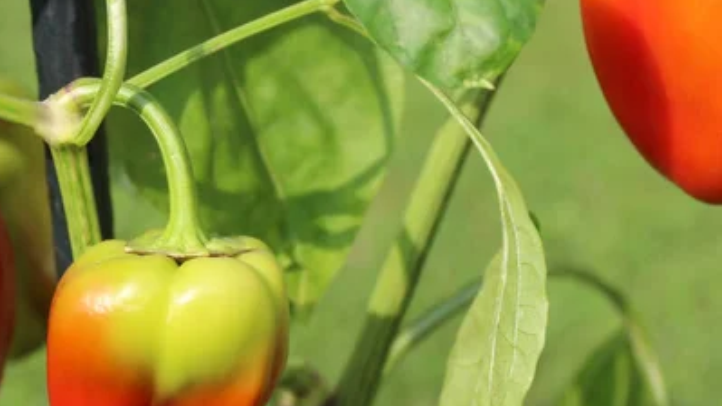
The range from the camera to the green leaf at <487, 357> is 53.0 cm.
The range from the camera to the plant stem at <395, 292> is 65.8 cm.
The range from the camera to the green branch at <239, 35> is 55.1 cm.
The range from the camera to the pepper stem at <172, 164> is 53.7 cm.
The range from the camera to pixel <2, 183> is 74.9 cm.
